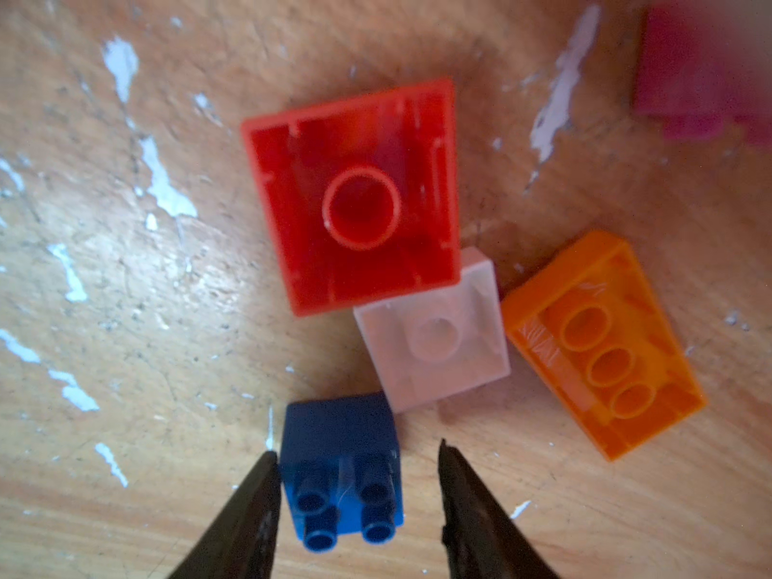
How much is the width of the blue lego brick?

1.2 inches.

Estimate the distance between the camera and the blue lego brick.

3.3 inches.

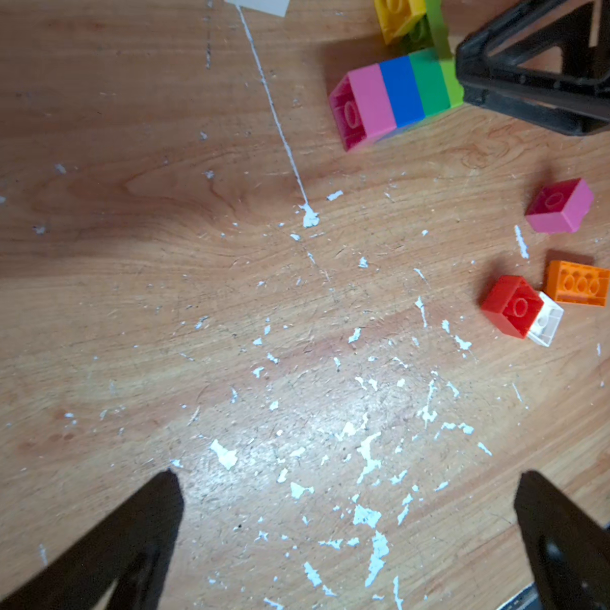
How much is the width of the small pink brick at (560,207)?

1.5 inches.

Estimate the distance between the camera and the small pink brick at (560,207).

9.6 inches.

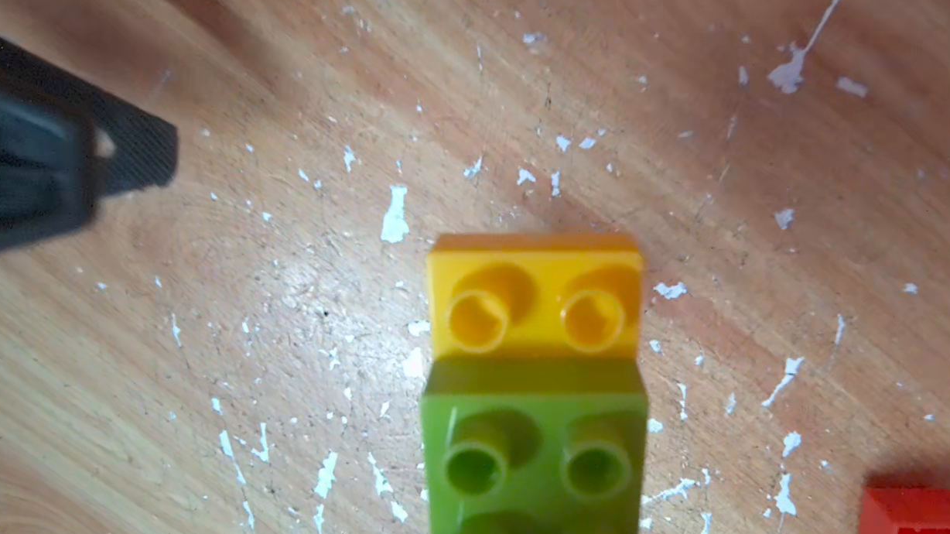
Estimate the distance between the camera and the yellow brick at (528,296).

3.0 inches.

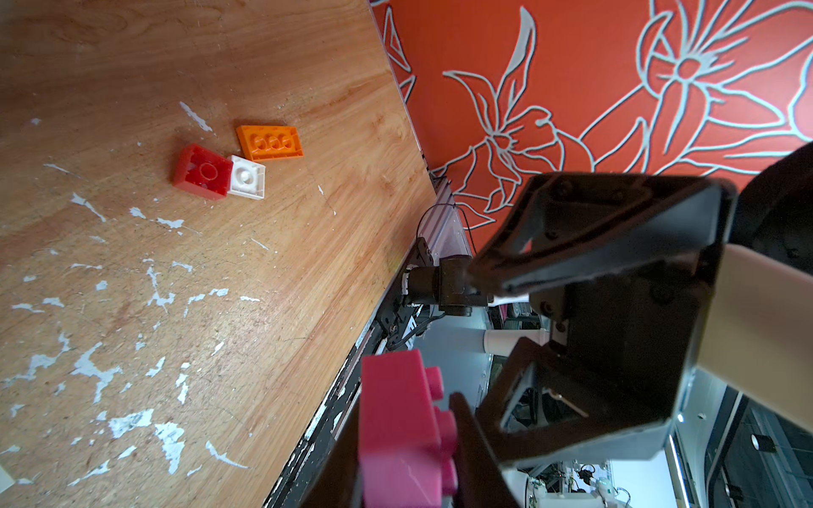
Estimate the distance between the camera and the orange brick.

11.5 inches.

